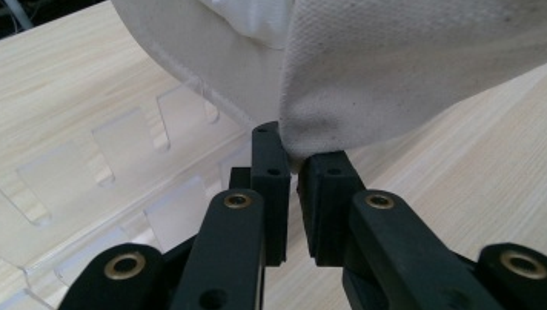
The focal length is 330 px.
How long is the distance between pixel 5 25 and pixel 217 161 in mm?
1726

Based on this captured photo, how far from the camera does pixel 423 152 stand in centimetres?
24.2

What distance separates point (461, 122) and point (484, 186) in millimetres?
60

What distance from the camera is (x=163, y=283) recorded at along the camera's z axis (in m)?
0.06

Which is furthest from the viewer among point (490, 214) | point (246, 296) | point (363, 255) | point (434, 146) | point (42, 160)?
point (434, 146)

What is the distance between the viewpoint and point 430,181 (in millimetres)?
226

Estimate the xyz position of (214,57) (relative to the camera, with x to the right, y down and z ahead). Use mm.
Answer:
(-30, -49, 167)

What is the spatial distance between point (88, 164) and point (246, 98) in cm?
9.6

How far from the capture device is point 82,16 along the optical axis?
14.78 inches

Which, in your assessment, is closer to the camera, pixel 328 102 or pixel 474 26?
pixel 474 26

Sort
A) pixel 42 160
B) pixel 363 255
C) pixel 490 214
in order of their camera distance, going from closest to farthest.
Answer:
pixel 363 255 → pixel 42 160 → pixel 490 214

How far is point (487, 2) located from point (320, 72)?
0.119ft

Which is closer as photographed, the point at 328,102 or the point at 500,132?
the point at 328,102

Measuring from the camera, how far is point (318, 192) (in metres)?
0.09

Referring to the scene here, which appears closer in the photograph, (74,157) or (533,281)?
(533,281)

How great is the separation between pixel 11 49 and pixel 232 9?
1.071 feet

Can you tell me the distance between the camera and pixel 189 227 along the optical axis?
0.541ft

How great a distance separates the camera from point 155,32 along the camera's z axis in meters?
0.17

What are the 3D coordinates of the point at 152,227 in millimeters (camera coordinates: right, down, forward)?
(-54, 32, 147)

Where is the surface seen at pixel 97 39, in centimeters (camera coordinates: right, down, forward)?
(-18.5, -12.2, 34.5)

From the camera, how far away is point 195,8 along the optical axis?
15.6 cm

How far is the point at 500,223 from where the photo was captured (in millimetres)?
206
